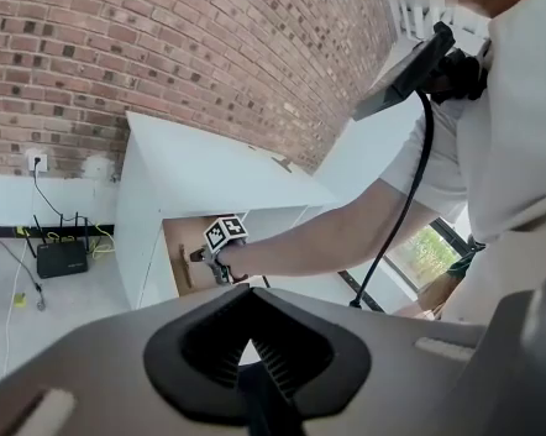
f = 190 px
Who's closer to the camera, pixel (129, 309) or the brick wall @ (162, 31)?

brick wall @ (162, 31)

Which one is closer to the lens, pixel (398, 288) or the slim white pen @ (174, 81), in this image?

Not visible.

